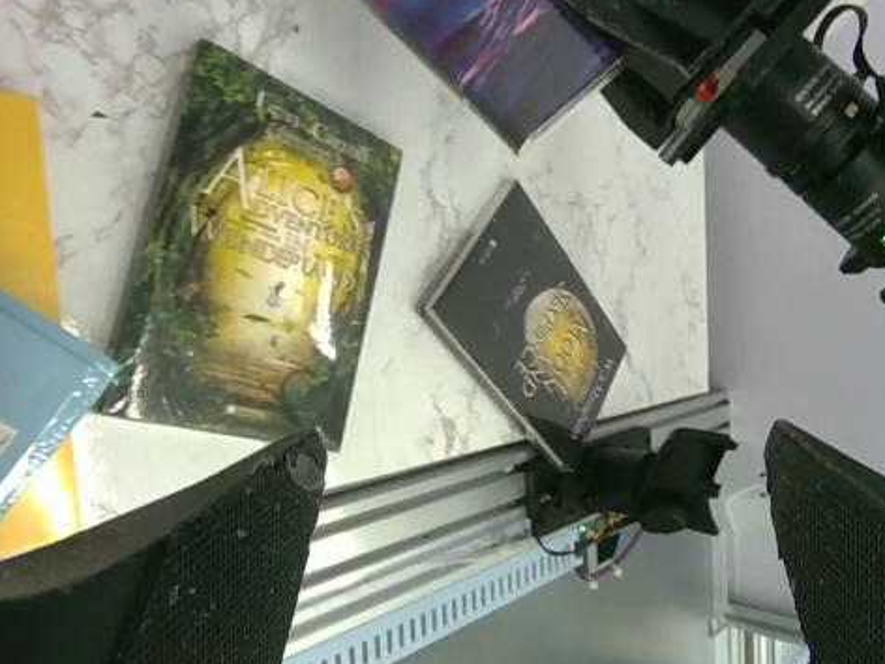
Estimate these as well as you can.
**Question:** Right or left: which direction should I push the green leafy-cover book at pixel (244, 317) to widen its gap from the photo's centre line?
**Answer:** Left

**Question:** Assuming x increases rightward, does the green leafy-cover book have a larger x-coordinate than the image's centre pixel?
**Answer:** No

